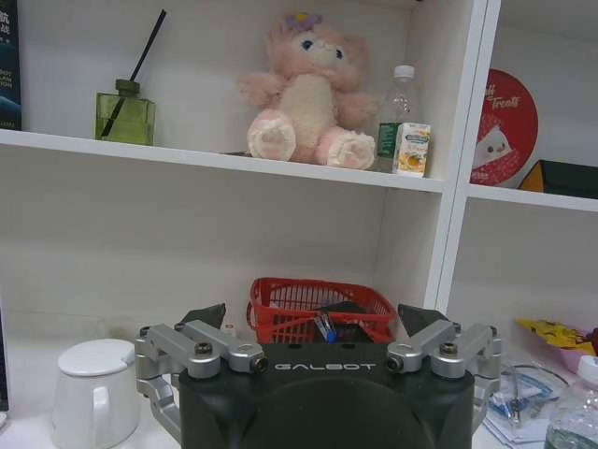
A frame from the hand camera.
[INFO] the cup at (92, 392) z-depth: 39.1 cm
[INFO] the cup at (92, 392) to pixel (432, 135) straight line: 56.6 cm
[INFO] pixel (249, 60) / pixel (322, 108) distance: 20.2 cm
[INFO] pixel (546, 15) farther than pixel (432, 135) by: 9.9 cm
